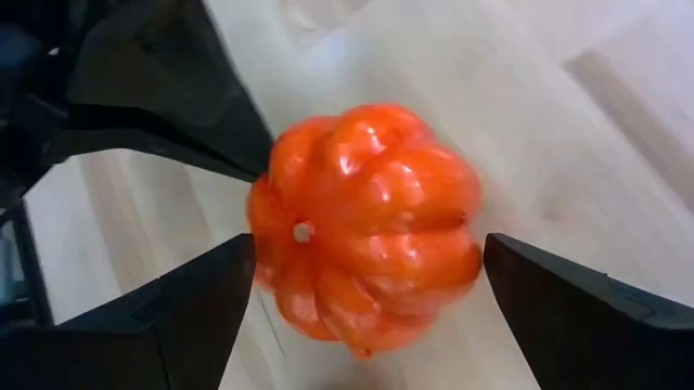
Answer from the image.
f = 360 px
To aim the arm at the orange pumpkin at (364,200), jog it 0.005 m to the left and 0.020 m up.
